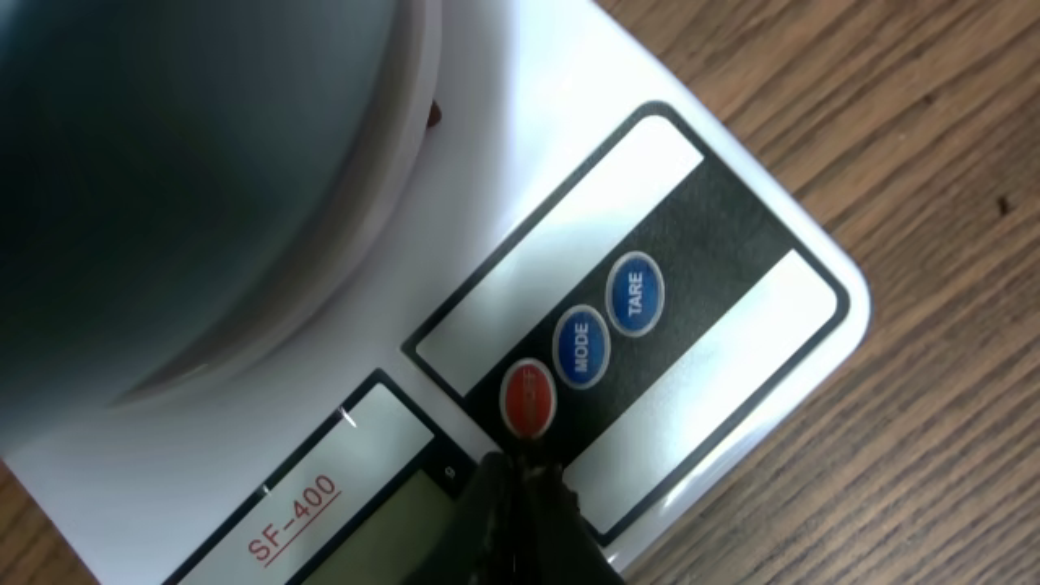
Q1. If the TARE button at (636, 293) were exchanged with the display, would the TARE button at (636, 293) have to travel rightward in the camera's view?
A1. no

Q2. Which direction, right or left, must x grow across the image so that the display gets a smaller x than the blue MODE button at (572, 345)?
A2. right

